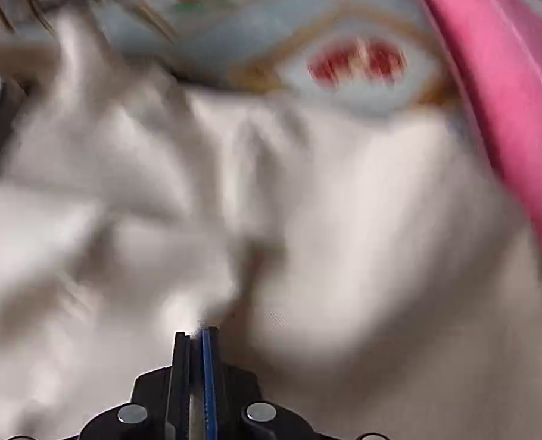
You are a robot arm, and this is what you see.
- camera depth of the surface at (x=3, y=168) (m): 0.195
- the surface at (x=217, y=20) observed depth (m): 0.282
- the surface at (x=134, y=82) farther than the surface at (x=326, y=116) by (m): 0.032
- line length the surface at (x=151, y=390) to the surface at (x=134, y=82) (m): 0.192
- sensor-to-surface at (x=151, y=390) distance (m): 0.083
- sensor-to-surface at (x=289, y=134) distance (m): 0.173
